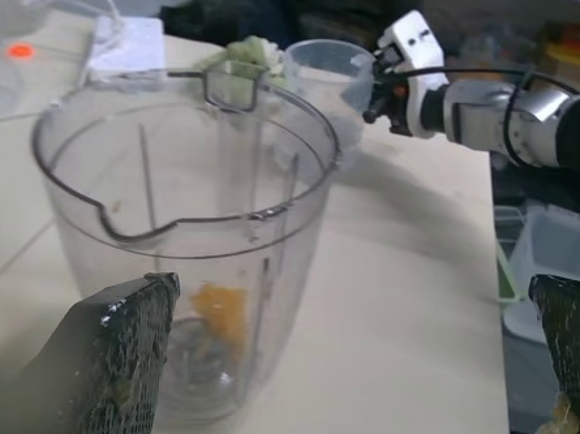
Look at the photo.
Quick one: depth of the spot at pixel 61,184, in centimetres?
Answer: 18.6
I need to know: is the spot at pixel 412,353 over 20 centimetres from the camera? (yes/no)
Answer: yes
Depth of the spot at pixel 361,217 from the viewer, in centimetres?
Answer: 48.5
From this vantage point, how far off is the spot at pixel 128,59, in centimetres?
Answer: 65.7
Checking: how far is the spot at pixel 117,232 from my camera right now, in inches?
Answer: 6.8
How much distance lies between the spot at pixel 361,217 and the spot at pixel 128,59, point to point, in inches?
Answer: 14.8
